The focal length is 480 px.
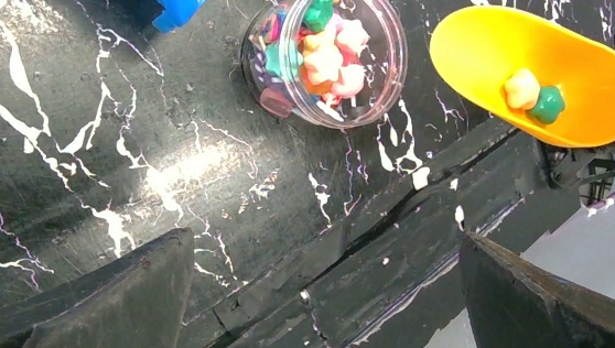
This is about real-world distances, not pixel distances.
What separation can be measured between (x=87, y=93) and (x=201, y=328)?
0.522 feet

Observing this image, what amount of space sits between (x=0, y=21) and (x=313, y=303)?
0.257 m

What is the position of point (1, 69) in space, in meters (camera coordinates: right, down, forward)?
(-0.150, -0.051, 0.240)

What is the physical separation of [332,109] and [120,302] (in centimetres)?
20.7

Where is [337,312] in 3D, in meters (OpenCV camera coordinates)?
(0.024, 0.107, 0.366)

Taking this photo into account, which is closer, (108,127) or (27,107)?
(27,107)

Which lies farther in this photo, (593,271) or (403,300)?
(593,271)

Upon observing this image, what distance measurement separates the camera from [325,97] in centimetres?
28.4

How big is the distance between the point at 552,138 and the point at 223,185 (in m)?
0.196

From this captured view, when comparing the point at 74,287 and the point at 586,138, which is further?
the point at 586,138

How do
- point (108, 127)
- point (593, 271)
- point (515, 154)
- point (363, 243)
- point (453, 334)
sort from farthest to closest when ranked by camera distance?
point (593, 271), point (515, 154), point (453, 334), point (363, 243), point (108, 127)

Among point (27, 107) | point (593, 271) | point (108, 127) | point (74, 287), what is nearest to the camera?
point (74, 287)

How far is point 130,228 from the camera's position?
0.279m

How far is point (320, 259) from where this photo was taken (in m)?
0.355

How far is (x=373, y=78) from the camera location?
0.999 ft

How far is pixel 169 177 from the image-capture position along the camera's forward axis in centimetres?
28.8

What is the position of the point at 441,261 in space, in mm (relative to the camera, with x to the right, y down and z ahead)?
(120, 78, 419)

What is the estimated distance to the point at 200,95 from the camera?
0.293 meters

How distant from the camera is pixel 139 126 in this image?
0.276 m

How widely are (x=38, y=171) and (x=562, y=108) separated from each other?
290 mm

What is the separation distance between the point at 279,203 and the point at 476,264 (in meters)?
0.210

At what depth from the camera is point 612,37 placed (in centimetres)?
53.1

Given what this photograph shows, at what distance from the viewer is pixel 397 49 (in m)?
0.297
